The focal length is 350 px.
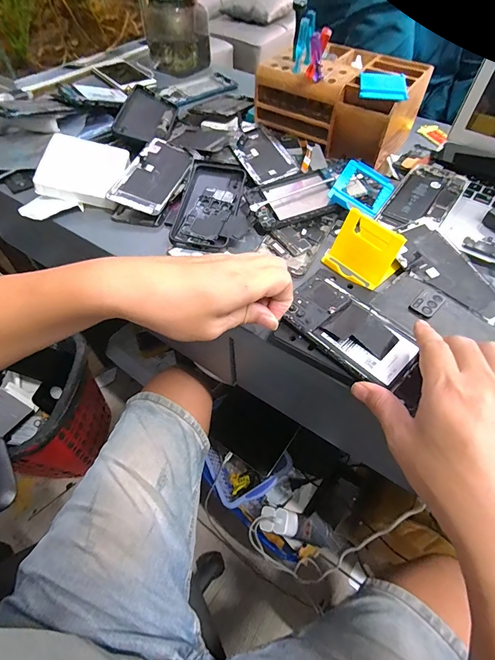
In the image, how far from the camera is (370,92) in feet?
1.432

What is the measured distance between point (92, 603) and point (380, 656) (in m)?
0.317

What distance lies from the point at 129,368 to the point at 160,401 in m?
0.683

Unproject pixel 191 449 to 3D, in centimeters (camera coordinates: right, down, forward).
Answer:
(-8.3, 17.8, 51.5)

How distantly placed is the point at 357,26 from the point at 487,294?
0.462m

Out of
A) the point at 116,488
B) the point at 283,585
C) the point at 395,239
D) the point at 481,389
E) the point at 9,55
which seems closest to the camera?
the point at 481,389

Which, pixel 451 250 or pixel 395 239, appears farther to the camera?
pixel 451 250

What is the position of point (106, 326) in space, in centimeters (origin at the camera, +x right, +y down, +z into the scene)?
(-45.1, -1.2, 110.8)

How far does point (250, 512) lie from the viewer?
73.4cm

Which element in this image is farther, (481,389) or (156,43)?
(156,43)

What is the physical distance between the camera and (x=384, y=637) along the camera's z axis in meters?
0.376

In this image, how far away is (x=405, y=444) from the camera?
0.769ft

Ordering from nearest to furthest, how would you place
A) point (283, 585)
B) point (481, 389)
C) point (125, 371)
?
point (481, 389) → point (283, 585) → point (125, 371)

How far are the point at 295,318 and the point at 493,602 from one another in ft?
0.773

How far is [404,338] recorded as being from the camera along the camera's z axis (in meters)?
0.323

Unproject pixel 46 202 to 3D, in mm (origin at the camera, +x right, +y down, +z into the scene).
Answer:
(-267, -170, 462)

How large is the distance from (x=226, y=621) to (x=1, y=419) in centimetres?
65.6

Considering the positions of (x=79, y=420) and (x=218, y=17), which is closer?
(x=79, y=420)

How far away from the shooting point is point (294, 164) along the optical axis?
49.1 centimetres

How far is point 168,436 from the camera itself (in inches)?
19.56

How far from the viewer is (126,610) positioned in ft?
1.308

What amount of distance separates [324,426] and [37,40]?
0.992 m

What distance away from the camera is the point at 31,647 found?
26.4 cm
